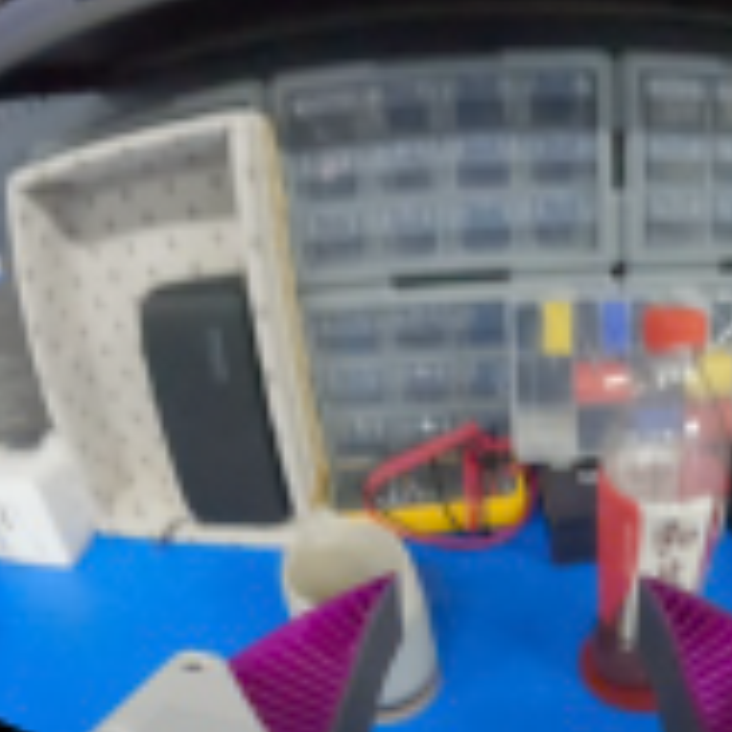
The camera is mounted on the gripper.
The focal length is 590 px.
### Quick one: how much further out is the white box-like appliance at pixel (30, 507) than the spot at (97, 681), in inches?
4.3 in.

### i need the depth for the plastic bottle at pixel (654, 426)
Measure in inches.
8.9 in.

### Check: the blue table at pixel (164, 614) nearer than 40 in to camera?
Yes.

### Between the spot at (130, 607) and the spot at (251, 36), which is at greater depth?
The spot at (251, 36).

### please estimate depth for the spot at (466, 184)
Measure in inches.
18.0 in.

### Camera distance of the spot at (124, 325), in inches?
21.0 in.

